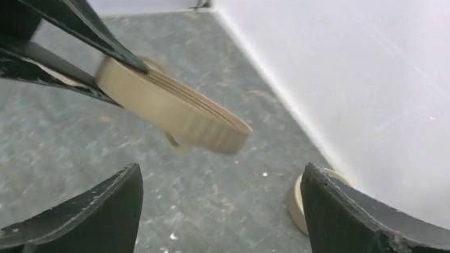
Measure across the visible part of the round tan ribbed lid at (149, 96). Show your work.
True size ~ 9.8 cm
Opposite edges: (102, 64), (235, 153)
Size in pixels = sqrt((235 - 102)**2 + (153 - 64)**2) = 160 px
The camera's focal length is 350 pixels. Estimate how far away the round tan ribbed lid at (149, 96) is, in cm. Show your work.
Distance = focal length * true size / size in pixels = 350 * 9.8 / 160 = 21.4 cm
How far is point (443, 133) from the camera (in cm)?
53.0
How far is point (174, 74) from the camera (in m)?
0.699
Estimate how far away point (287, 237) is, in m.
0.548
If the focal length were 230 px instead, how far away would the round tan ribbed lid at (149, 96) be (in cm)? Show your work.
Distance = focal length * true size / size in pixels = 230 * 9.8 / 160 = 14.1 cm
